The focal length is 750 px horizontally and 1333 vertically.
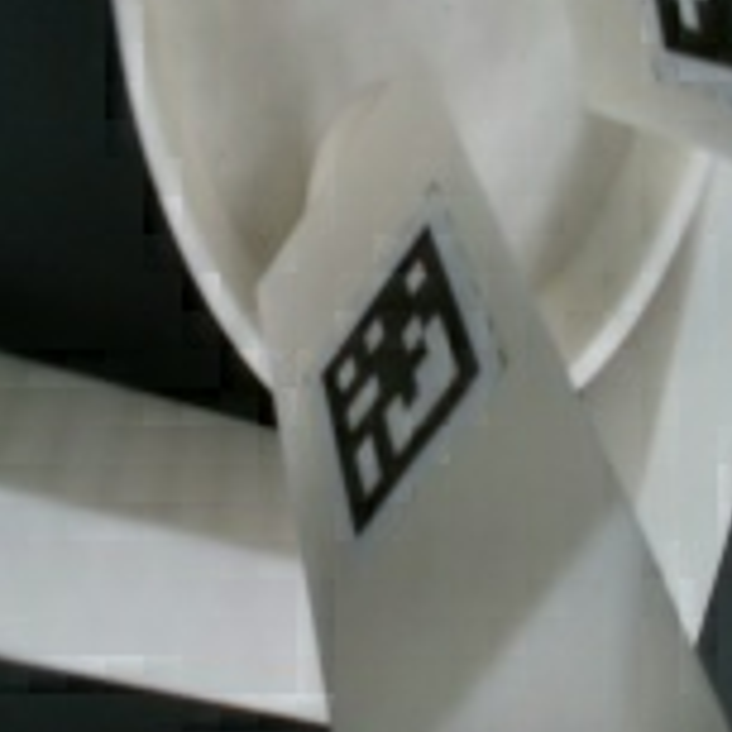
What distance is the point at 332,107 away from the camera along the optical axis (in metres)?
0.147

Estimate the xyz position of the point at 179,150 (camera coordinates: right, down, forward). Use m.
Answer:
(-0.032, -0.021, 0.131)

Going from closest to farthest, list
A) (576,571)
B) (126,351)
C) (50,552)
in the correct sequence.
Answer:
(576,571), (50,552), (126,351)

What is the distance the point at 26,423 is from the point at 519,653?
0.109 metres

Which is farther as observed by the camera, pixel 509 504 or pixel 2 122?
pixel 2 122

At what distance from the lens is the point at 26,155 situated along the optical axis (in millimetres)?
149

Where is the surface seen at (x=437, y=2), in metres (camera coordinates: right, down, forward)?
(0.014, -0.039, 0.146)

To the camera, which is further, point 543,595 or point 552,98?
point 552,98

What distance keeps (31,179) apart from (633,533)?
122mm

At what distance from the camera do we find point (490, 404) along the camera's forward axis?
9.0cm

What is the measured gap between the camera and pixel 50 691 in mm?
177

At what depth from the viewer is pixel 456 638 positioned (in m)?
0.081

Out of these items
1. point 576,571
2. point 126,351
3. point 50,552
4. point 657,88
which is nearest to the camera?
point 576,571

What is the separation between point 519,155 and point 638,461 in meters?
0.042

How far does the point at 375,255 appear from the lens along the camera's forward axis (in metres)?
0.114

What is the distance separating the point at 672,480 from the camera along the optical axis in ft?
0.488

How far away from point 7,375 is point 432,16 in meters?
0.094

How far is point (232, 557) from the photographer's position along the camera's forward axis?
0.143 m

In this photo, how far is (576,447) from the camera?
0.081 m

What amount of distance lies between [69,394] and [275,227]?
0.155ft

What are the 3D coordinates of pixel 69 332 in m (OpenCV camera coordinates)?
(-0.061, -0.004, 0.158)

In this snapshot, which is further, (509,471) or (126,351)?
(126,351)

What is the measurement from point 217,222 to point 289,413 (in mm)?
34
